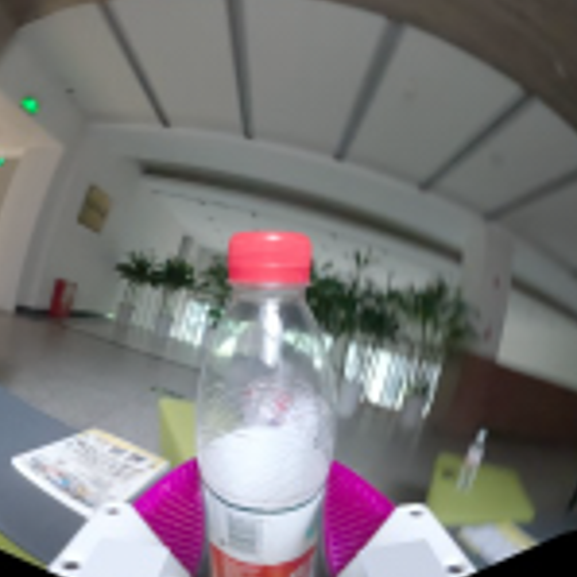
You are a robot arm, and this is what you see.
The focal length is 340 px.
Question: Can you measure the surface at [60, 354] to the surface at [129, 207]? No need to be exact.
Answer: around 158 inches

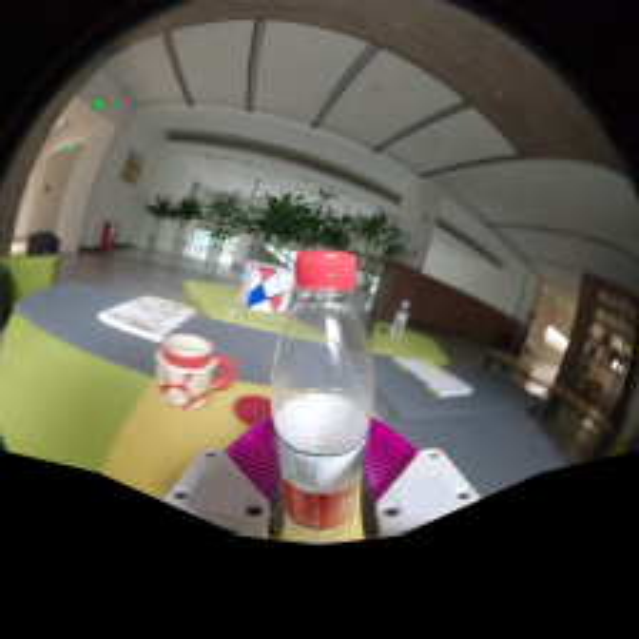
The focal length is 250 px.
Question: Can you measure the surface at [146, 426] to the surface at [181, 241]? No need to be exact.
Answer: around 256 inches

